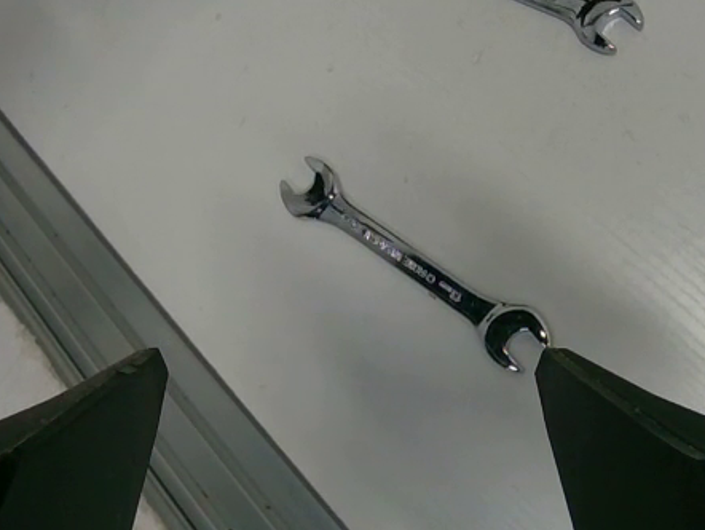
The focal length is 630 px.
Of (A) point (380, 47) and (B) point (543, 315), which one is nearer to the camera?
(B) point (543, 315)

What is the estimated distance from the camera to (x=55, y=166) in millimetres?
411

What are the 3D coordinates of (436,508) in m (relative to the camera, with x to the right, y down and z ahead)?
(0.038, 0.110, 0.281)

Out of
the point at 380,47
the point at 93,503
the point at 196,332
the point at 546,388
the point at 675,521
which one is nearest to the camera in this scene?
the point at 675,521

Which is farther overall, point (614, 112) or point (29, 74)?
point (29, 74)

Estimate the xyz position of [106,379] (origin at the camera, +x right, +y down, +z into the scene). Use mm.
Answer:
(-48, 22, 122)

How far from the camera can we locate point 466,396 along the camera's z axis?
0.922 feet

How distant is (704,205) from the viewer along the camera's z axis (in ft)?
0.820

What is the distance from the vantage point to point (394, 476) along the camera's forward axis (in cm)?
29.1

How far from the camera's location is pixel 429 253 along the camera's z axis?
11.64 inches

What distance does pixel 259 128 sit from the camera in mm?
345

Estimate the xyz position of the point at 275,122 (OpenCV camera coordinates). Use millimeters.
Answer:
(-42, -77, 341)

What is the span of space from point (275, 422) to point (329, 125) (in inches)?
6.11

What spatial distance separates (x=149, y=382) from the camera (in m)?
0.140

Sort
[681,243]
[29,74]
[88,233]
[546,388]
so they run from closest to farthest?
[546,388], [681,243], [88,233], [29,74]

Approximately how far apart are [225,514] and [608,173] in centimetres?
25.4

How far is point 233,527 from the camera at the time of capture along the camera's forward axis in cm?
32.8

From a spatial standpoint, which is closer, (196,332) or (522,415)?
(522,415)

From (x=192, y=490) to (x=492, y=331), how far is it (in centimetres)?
18.8

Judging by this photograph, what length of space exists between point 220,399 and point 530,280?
176 millimetres

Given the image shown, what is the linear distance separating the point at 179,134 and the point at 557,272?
0.749 feet

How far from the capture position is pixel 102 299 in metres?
0.390

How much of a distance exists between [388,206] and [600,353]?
11.8 cm
